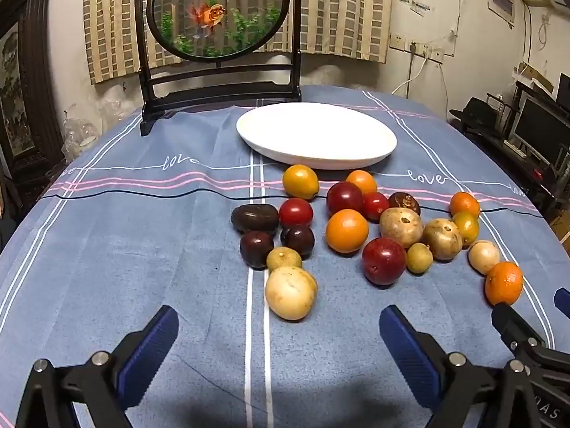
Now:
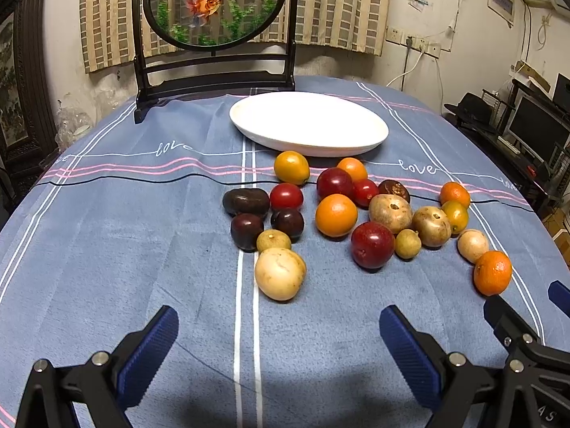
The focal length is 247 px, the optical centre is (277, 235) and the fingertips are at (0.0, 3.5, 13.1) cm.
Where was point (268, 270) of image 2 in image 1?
[279, 290]
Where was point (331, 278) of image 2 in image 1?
[342, 295]
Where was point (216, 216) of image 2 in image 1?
[224, 232]
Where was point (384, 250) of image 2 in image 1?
[396, 266]
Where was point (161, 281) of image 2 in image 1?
[169, 299]
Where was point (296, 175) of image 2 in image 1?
[305, 189]
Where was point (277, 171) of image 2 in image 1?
[286, 185]
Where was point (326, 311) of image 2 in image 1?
[338, 330]
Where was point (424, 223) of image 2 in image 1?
[435, 236]
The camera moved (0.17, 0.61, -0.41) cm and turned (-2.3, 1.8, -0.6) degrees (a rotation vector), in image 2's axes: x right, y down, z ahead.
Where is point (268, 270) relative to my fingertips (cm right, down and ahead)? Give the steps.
Same point in image 1: (279, 290)
Lens distortion: small
Corrected for the turn = (279, 290) rotated by (2.3, -1.8, 0.6) degrees = (271, 280)
Parallax in y = 280 - 270 = 10 px
Pixels from centre = 280 - 235 = 45 px
Depth = (focal length * move down - pixels from centre * move ahead) / parallax = (247 * 0.61 - 45 * (-0.41)) / 10 = (150.67 - (-18.45)) / 10 = 169.12 / 10 = 16.9 cm
Right of the camera = (x - centre x) * depth / focal length = (268 - 277) * 16.9 / 247 = -0.6 cm
Down from the camera = (y - centre y) * depth / focal length = (270 - 235) * 16.9 / 247 = 2.4 cm
Offset = (right, down, depth) - fingertips = (-0.6, 2.4, 16.9) - (0.0, 3.5, 13.1) = (-0.6, -1.1, 3.8) cm
Is that point where the fingertips would close? no
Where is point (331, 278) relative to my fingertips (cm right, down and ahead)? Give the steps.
Same point in image 1: (342, 295)
Lens distortion: small
Corrected for the turn = (342, 295) rotated by (2.3, -1.8, 0.6) degrees = (333, 285)
Parallax in y = 285 - 278 = 7 px, too small to triangulate
Estimated depth: about 19.6 cm
Right of the camera = (x - centre x) * depth / focal length = (331 - 277) * 19.6 / 247 = 4.3 cm
Down from the camera = (y - centre y) * depth / focal length = (278 - 235) * 19.6 / 247 = 3.4 cm
Offset = (right, down, depth) - fingertips = (4.3, 3.4, 19.6) - (0.0, 3.5, 13.1) = (4.3, -0.1, 6.5) cm
Is that point where the fingertips would close? no
